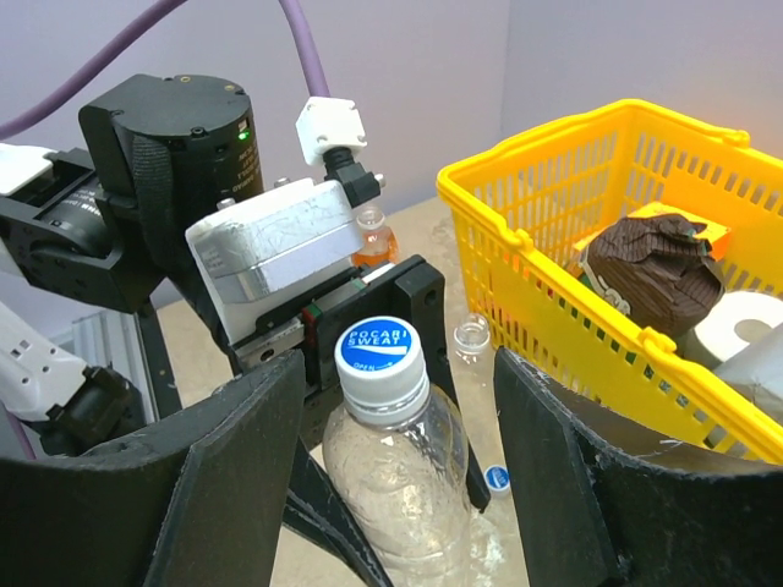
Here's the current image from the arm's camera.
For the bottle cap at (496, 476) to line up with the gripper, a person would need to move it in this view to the left.
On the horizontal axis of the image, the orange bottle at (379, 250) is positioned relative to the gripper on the left.
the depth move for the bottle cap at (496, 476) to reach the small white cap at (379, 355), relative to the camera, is closer
